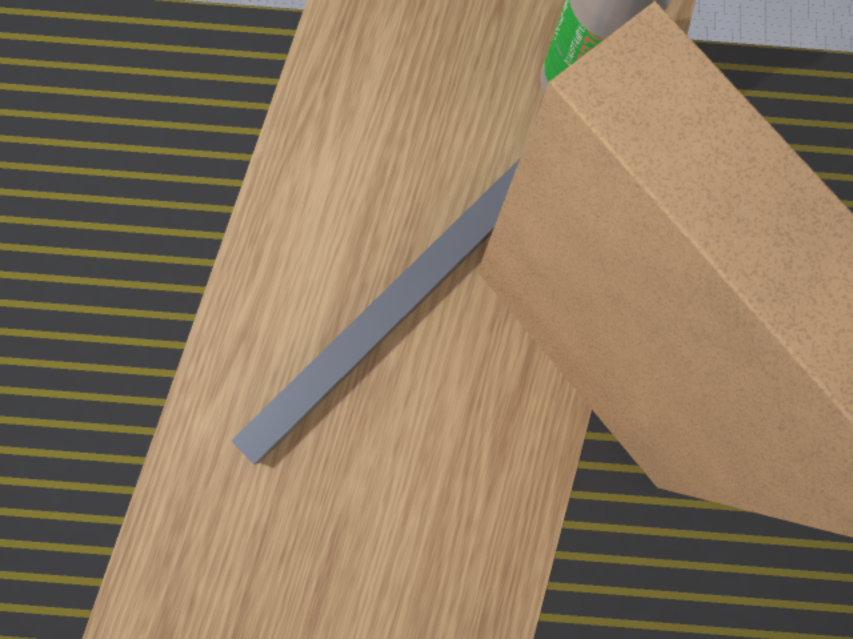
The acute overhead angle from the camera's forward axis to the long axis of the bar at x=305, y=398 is 41 deg.
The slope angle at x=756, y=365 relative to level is 90 deg.
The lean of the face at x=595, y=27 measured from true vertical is 0 deg.
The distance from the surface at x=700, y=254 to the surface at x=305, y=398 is 287 mm.
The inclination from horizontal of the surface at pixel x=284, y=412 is 0 deg.
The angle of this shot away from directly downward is 9 deg.
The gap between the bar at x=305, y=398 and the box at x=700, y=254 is 12 mm.
